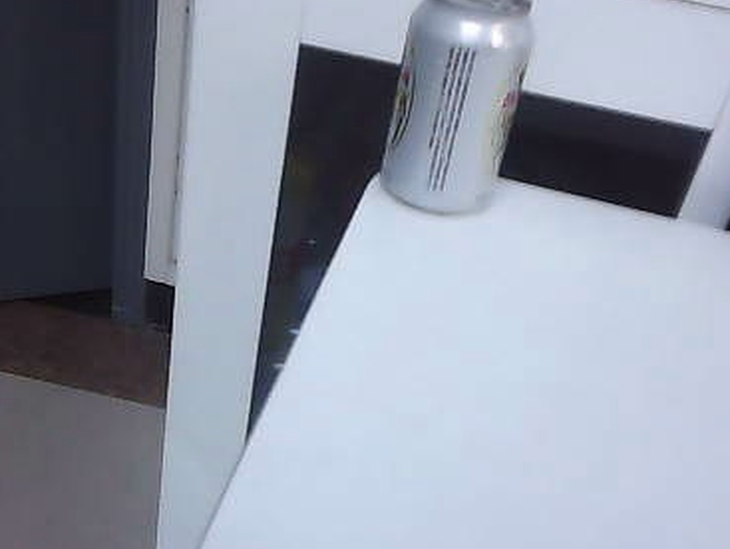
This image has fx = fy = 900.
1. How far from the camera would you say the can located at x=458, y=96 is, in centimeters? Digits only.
45.9
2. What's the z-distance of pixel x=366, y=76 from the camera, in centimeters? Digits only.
57.1
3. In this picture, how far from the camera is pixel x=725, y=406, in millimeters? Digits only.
402
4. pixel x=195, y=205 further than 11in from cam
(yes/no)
Yes.
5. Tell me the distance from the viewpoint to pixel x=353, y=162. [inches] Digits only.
23.8
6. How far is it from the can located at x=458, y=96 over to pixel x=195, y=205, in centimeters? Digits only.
25.6
